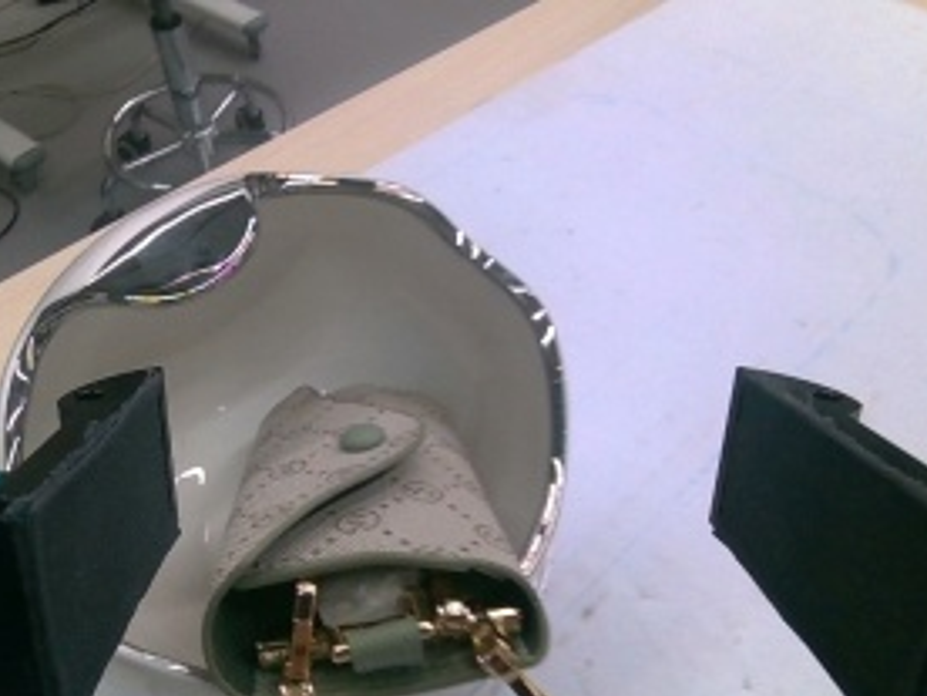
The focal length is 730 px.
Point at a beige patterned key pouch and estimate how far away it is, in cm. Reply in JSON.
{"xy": [371, 583], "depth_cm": 13.3}
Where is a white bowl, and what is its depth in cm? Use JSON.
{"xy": [273, 284], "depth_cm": 22.3}
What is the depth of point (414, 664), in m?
0.132
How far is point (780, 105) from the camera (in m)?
0.372
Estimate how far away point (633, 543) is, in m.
0.237
